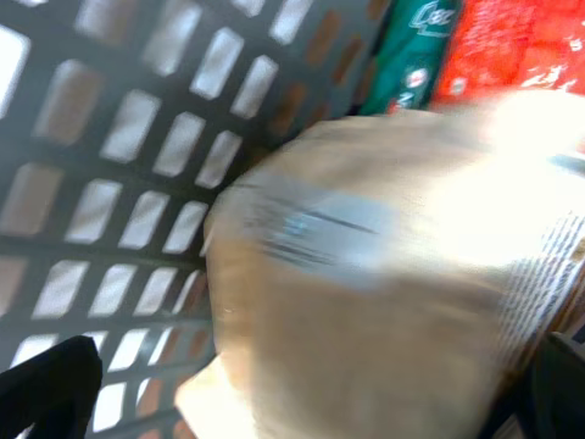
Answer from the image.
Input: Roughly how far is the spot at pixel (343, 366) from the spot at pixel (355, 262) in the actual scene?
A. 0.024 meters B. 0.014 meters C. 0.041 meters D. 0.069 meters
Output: C
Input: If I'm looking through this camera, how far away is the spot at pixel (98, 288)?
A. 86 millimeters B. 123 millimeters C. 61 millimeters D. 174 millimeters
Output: D
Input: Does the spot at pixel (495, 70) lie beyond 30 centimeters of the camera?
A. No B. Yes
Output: A
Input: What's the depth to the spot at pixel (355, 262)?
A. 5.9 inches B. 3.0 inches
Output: A
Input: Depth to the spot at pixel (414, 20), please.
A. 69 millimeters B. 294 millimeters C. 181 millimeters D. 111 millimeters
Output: C
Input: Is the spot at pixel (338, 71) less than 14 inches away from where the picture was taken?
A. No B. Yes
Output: B
